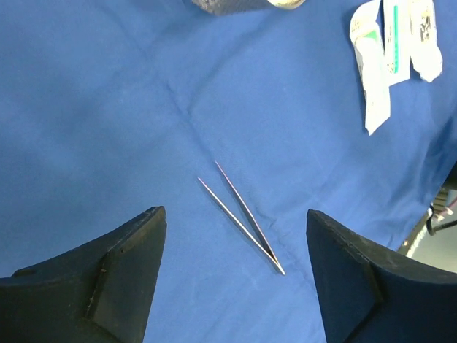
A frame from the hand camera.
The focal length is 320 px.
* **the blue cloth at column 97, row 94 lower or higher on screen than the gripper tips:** Higher.
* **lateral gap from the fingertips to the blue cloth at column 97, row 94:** Left by 76 millimetres.
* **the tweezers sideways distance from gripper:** Right by 24 millimetres.
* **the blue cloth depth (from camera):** 173 millimetres.
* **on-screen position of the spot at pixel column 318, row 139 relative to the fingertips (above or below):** Above.
